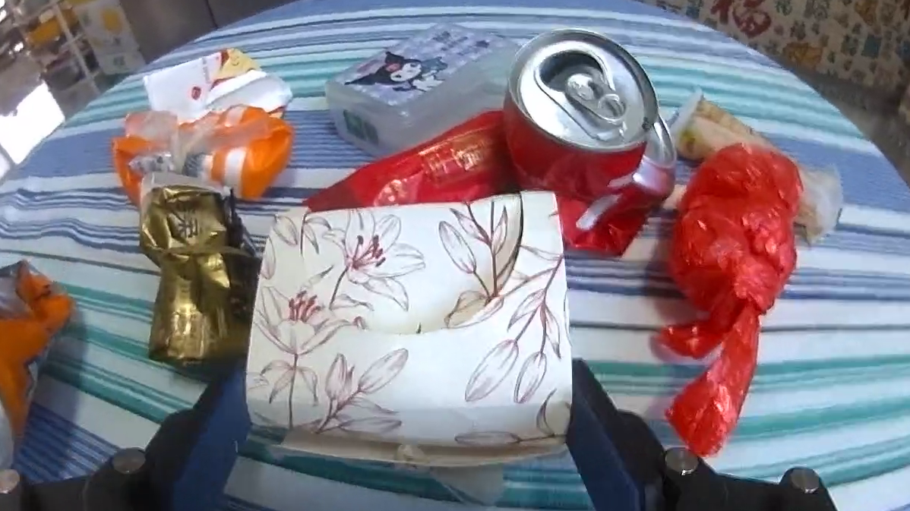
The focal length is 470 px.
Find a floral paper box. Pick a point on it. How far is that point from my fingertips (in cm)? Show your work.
Where the fingertips would meet: pixel (405, 372), depth: about 12.9 cm
Floral paper box: pixel (406, 318), depth: about 11.2 cm
Ahead = object depth - fingertip depth = 11.2 - 12.9 = -1.7 cm
Right of the fingertips: about 0.0 cm
Down from the fingertips: about -1.8 cm
Distance = sqrt(ahead^2 + right^2 + down^2) = sqrt((-1.7)^2 + 0.0^2 + (-1.8)^2) = 2.5 cm
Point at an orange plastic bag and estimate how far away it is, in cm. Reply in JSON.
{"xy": [209, 151], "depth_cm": 19.2}
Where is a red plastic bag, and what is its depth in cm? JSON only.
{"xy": [733, 257], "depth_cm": 11.6}
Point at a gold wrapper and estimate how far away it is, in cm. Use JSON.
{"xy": [190, 272], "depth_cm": 14.3}
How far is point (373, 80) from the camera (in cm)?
20.6
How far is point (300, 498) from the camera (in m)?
0.120
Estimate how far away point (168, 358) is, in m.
0.135
